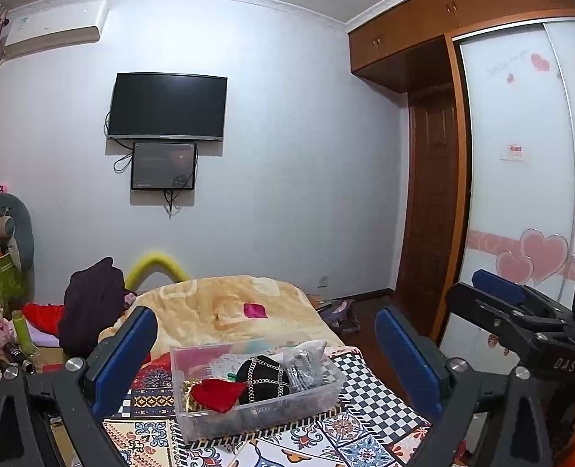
Operator: Quick one: the spot at (273,149) or the spot at (276,398), which is farther out from the camera?
[1] the spot at (276,398) [2] the spot at (273,149)
Robot: [2] the spot at (273,149)
Operator: Tell me if the spot at (428,43) is nearer to the camera than 2.4 meters.
[1] Yes [2] No
Robot: [1] Yes
Operator: what is distance of the spot at (68,215) to the camera
[1] 1.2 meters [2] 0.8 meters [3] 1.9 meters
Robot: [1] 1.2 meters
Operator: is the spot at (463,109) further away than 2.7 meters from cam
[1] Yes [2] No
Robot: [2] No
Operator: How far away from the viewer does the spot at (417,101) sit?
[1] 3.8 meters [2] 2.1 meters [3] 6.8 meters
Robot: [2] 2.1 meters
Operator: the depth at the spot at (170,95)?
[1] 2.6 meters [2] 1.3 meters
Robot: [2] 1.3 meters
Operator: Can you measure the spot at (273,149) to the spot at (428,43)?
[1] 1.4 meters [2] 2.8 meters
Robot: [1] 1.4 meters
